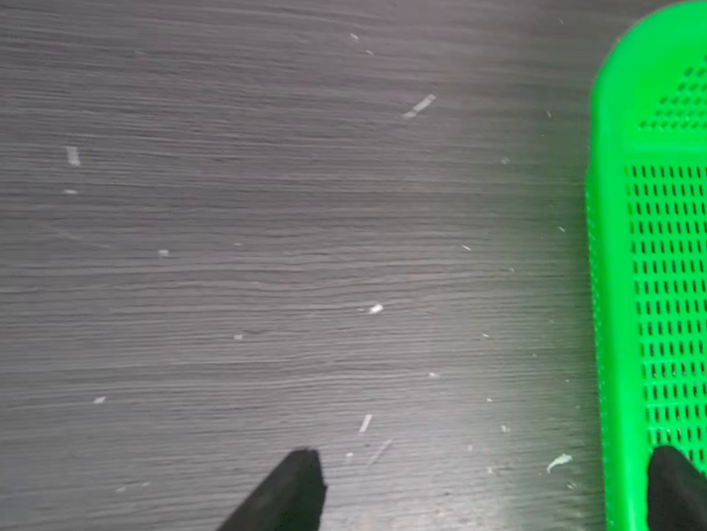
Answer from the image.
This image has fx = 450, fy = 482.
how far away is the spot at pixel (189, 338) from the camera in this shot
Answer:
Depth: 10.9 inches.
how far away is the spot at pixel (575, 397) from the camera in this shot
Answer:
Depth: 10.0 inches.
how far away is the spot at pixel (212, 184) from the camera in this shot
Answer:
Depth: 11.0 inches.
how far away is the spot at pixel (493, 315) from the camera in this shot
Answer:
Depth: 10.3 inches.
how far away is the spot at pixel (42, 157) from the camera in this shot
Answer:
Depth: 11.4 inches.
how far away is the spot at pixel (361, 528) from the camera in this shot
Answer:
Depth: 10.4 inches.
